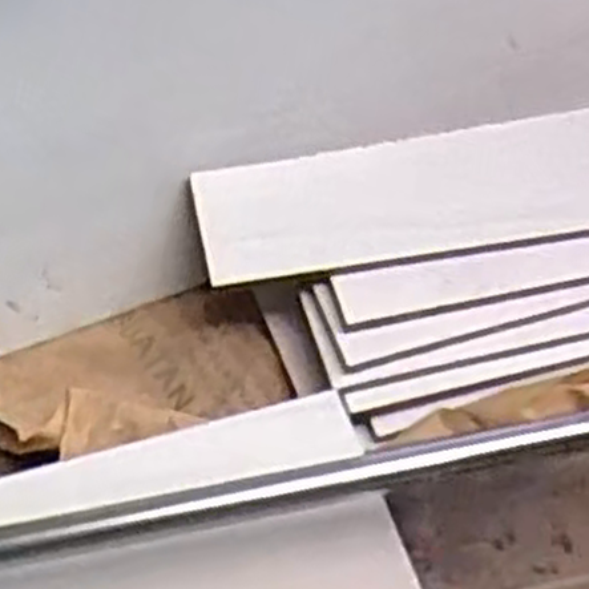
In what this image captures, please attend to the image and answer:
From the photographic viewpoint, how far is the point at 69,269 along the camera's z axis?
0.713 m

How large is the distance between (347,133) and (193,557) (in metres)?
0.331

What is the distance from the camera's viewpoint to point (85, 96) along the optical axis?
0.694 meters

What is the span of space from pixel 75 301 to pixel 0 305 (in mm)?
49

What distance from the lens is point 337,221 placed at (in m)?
0.683

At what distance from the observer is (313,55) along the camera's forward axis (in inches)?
28.87

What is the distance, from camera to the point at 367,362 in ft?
2.161

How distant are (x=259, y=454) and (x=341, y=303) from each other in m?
0.105

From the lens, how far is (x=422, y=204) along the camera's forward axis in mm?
697

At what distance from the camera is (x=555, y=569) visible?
59.0cm

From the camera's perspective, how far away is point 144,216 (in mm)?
740

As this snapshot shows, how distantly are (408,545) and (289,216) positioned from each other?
0.702ft

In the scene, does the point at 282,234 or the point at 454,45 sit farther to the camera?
the point at 454,45

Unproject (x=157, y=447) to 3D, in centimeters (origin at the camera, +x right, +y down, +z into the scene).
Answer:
(-7.9, 8.7, 62.2)

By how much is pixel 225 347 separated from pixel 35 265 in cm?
13.8

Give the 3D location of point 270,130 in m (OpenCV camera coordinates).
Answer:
(-0.017, -0.117, 0.750)

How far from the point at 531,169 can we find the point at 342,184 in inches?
5.16

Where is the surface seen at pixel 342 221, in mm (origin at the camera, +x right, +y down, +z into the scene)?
(30, -47, 683)

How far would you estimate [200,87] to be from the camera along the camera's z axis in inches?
28.44
